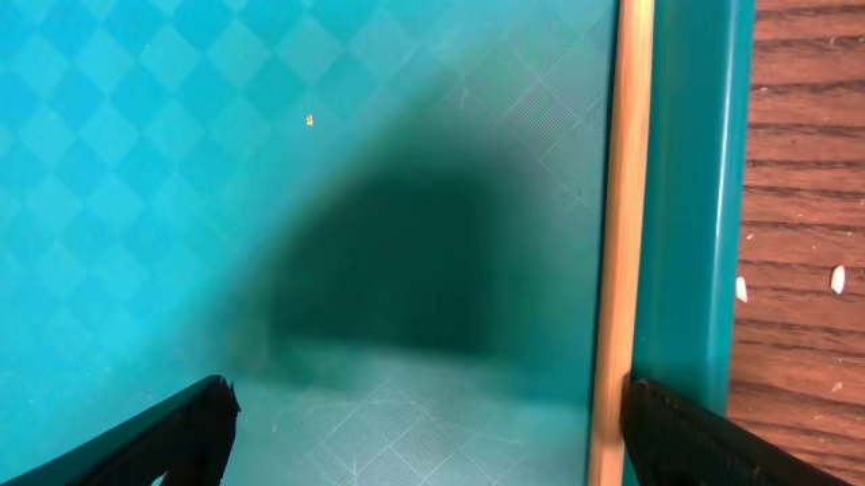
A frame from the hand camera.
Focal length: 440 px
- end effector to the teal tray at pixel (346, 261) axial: 2.5 cm
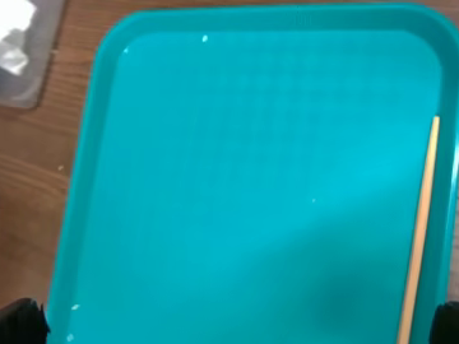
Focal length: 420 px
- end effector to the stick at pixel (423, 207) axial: 16.2 cm
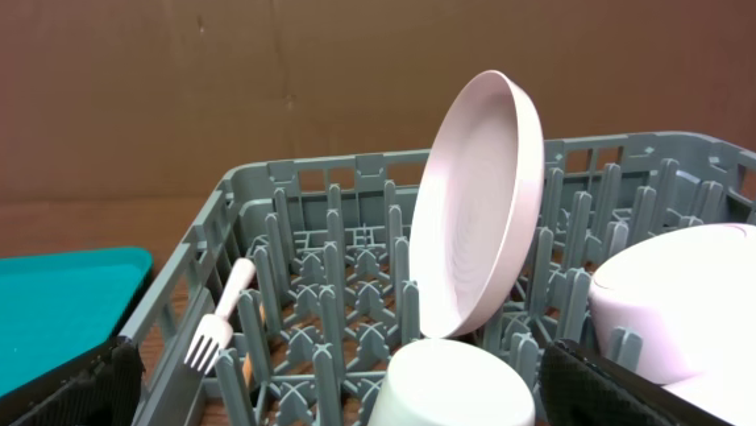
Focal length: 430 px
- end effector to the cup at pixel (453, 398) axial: 4.1 cm
